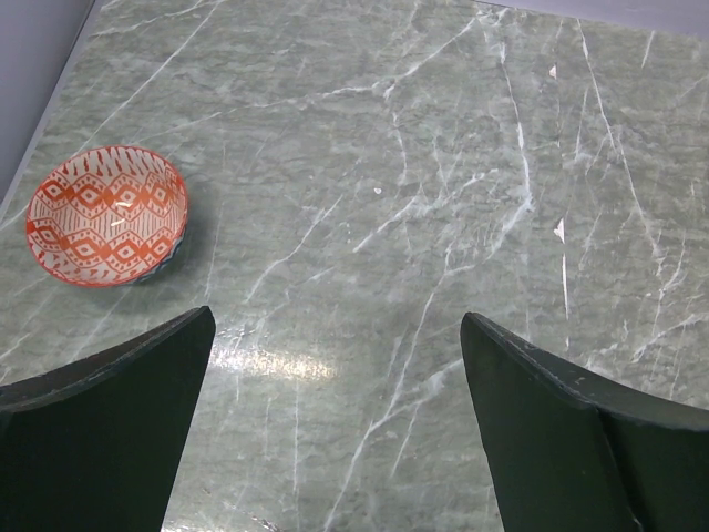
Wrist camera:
Horizontally, the sun-patterned bowl at pixel (x=106, y=216) is offset from the gripper to the left.
The along-axis distance from the fingertips to the sun-patterned bowl at pixel (x=106, y=216) works out to 18.4 centimeters.
